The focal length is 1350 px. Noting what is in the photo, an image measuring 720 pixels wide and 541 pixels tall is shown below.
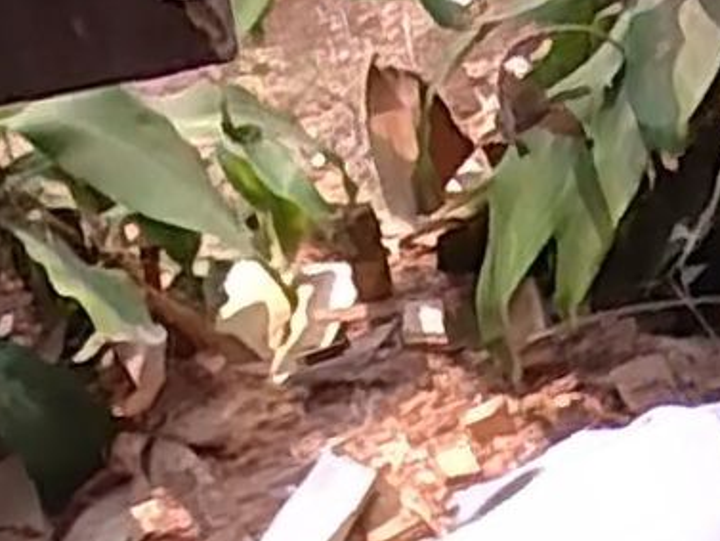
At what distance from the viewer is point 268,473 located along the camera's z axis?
101.9cm

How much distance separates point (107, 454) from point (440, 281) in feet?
0.944

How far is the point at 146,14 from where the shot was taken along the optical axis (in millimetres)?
193

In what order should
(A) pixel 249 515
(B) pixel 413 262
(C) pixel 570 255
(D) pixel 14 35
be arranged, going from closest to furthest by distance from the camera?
1. (D) pixel 14 35
2. (C) pixel 570 255
3. (A) pixel 249 515
4. (B) pixel 413 262

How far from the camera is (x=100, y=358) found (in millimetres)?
1116

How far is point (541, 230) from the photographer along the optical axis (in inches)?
35.66

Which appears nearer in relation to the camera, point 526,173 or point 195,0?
point 195,0

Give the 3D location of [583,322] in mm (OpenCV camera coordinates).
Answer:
(171, 40, 1024)

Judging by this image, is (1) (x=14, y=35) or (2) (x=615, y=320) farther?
(2) (x=615, y=320)

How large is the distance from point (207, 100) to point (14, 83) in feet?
2.543

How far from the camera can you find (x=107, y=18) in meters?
0.190

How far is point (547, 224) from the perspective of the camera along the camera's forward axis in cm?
90.3

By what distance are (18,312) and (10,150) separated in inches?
5.88

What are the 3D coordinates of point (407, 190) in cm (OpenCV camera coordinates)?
(4.0, -6.7, 112.8)

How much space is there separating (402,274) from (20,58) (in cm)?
92.1

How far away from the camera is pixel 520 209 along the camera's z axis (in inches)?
35.69

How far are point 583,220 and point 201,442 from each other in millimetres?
351

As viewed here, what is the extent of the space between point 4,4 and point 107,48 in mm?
15

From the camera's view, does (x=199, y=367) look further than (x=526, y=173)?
Yes

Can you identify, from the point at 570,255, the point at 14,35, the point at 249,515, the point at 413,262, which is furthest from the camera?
the point at 413,262

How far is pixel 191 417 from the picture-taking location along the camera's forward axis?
106.5 cm

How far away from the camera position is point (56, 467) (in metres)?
1.063

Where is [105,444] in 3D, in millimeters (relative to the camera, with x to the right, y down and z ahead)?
(-189, 130, 1041)
